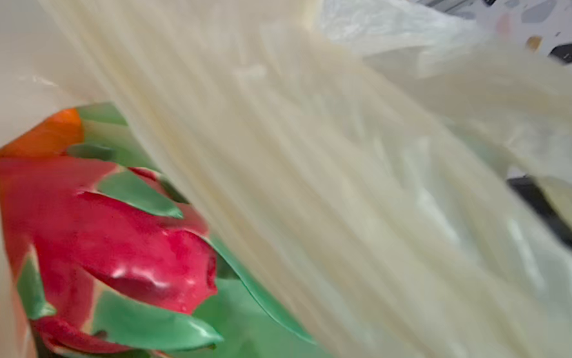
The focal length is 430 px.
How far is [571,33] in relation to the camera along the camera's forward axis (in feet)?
2.335

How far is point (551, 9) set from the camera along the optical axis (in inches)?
28.39

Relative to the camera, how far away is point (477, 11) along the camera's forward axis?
75.8 centimetres

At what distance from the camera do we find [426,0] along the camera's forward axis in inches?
29.98

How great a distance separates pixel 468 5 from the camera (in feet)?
2.502

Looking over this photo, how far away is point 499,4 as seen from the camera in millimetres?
746

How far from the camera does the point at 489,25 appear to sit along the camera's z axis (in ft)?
2.463
